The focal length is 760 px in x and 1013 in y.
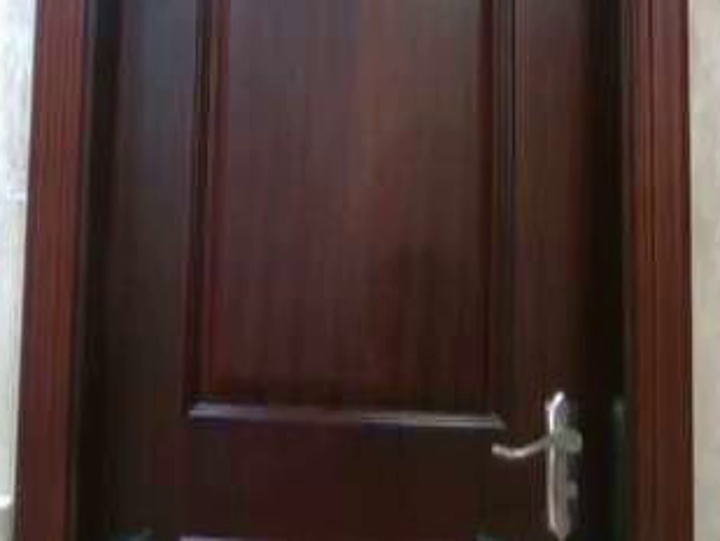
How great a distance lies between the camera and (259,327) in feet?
3.454

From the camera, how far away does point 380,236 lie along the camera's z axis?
3.530 ft

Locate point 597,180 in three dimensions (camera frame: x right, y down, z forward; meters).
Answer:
(0.321, -0.091, 1.095)

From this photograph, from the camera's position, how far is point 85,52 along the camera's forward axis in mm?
957

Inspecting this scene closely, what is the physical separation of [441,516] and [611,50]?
519 millimetres

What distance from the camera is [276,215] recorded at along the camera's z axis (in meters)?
1.068

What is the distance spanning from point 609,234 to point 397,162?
0.289 metres

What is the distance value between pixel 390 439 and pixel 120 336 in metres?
0.389

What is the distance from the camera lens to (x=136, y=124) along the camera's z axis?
1.065 metres

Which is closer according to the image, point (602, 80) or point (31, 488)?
point (31, 488)

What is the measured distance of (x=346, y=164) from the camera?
1.082 metres

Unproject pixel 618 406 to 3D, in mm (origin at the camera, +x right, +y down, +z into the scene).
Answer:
(321, 130, 999)

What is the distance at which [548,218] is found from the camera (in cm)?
109.5

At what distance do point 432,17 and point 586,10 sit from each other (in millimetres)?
215

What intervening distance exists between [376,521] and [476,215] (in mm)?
345

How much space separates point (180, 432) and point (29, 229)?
0.287 meters

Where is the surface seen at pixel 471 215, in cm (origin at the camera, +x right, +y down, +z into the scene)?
(15.1, -5.6, 108.8)

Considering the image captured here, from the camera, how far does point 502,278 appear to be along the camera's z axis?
1.082 m

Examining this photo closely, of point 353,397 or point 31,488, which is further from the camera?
point 353,397

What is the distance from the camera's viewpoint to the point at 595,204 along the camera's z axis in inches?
42.98

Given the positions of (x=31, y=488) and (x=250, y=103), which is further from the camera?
(x=250, y=103)
